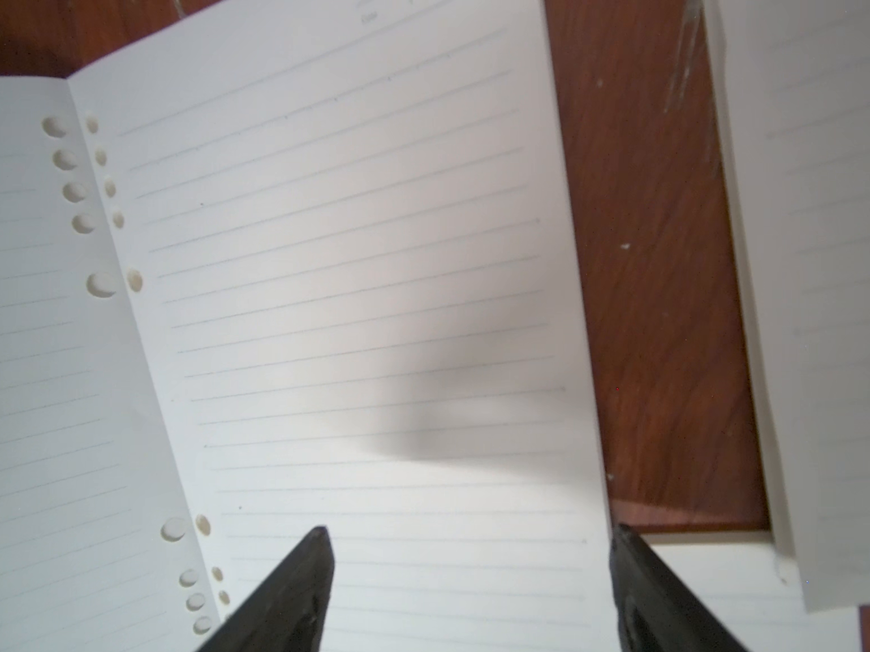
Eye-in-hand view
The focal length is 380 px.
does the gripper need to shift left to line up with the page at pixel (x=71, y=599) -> Yes
